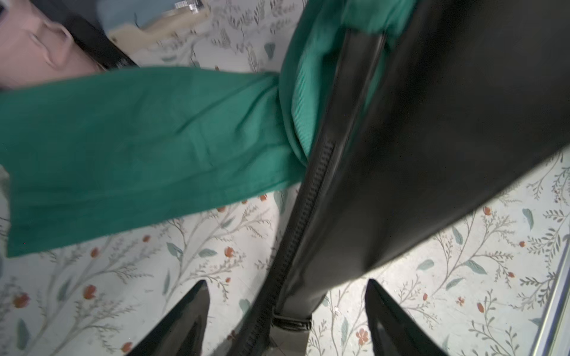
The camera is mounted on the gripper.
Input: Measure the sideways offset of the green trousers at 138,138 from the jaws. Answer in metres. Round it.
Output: 0.19 m to the left, roughly.
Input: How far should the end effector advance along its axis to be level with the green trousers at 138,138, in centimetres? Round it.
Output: The green trousers at 138,138 is 19 cm ahead.
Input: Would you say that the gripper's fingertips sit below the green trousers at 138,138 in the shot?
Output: Yes.
